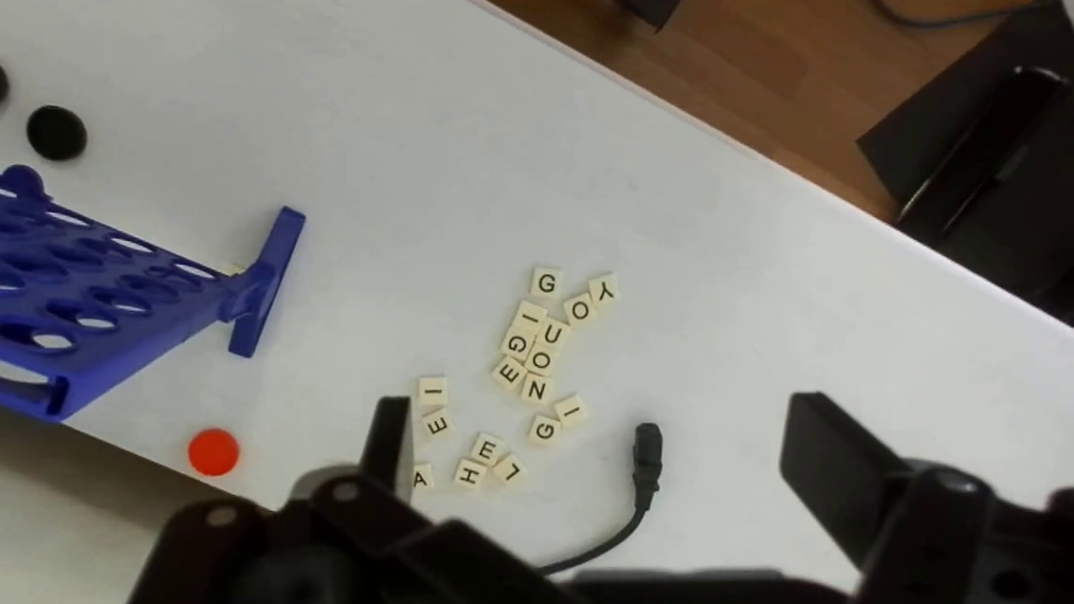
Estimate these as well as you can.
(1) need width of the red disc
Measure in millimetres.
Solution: 35
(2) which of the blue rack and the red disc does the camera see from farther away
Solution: red disc
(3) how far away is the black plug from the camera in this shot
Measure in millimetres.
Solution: 468
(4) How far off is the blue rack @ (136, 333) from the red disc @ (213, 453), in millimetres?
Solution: 209
